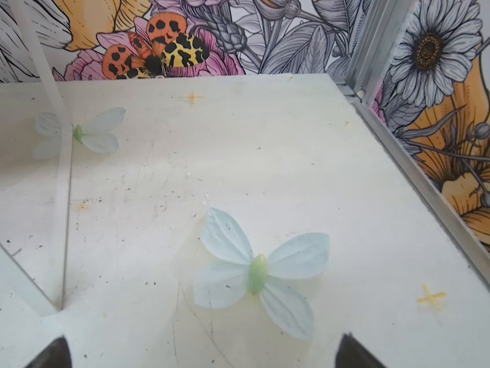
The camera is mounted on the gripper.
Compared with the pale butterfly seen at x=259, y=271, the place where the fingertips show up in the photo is lower.
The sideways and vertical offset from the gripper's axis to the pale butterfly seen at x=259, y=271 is 45mm to the right and 69mm down.
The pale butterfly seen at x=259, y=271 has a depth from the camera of 224mm.
